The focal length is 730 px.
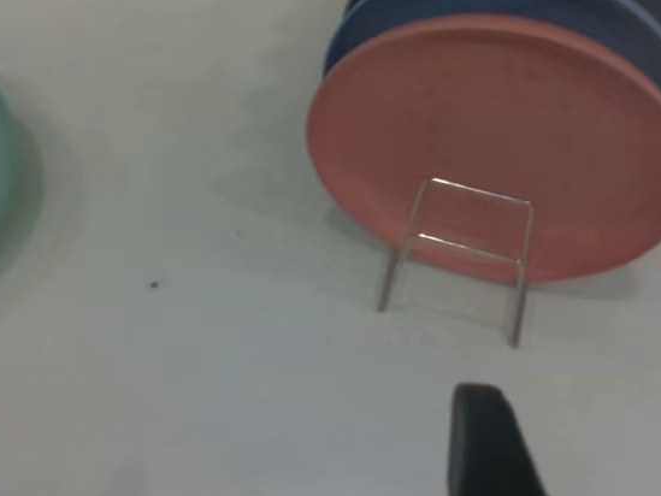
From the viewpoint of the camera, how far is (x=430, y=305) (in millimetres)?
473

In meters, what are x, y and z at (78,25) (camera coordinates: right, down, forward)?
(-0.207, -0.183, 0.604)

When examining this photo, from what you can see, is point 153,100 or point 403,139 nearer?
point 403,139

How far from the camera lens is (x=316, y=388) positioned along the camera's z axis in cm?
45.0

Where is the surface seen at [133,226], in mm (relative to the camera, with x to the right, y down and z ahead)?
(-139, -15, 512)

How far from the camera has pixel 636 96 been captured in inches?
13.38

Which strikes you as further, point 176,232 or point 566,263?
point 176,232

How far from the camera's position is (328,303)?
1.564ft

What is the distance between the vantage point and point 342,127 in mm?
431

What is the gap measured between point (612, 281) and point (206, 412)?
0.882 ft

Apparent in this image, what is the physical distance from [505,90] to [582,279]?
0.535 feet

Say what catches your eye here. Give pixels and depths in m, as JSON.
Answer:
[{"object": "rack", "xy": [417, 208], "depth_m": 0.467}]

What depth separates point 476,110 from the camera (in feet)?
1.274

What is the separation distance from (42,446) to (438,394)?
24.2 centimetres

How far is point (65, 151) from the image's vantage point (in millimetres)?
546

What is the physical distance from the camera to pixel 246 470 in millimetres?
429

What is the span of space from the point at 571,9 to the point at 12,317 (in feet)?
1.257

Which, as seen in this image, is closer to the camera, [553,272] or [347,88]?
[347,88]
